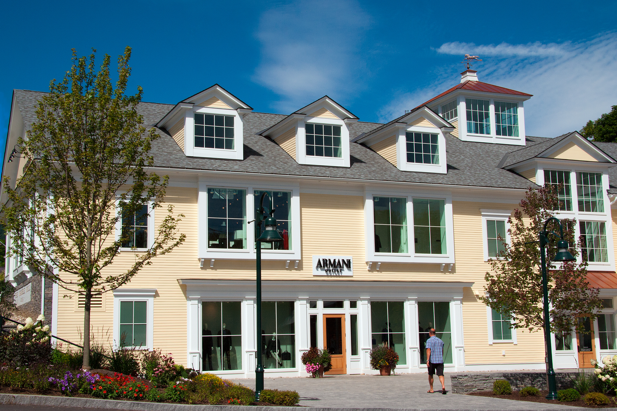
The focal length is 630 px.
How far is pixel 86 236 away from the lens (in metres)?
15.7

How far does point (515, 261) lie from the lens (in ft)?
67.6

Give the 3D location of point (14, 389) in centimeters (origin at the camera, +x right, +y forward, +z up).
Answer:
(-624, 1332, -391)

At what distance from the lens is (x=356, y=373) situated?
2281cm

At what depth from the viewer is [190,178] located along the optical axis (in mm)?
21719

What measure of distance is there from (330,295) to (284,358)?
2.80 metres

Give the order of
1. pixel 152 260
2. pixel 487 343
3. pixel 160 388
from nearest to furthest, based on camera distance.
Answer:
pixel 160 388
pixel 152 260
pixel 487 343

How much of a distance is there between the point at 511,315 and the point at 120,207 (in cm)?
1280

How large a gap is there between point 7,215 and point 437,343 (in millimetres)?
11311

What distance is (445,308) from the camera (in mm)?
24422

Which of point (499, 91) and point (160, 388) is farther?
point (499, 91)

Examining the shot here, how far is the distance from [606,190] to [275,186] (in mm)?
15033

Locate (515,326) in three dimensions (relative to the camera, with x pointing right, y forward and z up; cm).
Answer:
(667, 2023, -390)

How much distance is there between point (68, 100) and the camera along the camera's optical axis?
51.1 ft

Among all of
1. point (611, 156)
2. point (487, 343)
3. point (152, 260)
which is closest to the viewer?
point (152, 260)

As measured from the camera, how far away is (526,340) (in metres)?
25.2

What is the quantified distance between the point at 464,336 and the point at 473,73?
1748cm

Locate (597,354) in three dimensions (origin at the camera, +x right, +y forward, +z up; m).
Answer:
(12.02, 26.09, -6.19)

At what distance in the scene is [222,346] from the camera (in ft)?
69.7

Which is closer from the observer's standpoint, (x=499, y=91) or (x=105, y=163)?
(x=105, y=163)

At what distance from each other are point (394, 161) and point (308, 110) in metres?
4.29

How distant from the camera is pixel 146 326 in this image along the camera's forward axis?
20438 mm

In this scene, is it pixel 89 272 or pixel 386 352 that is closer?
pixel 89 272
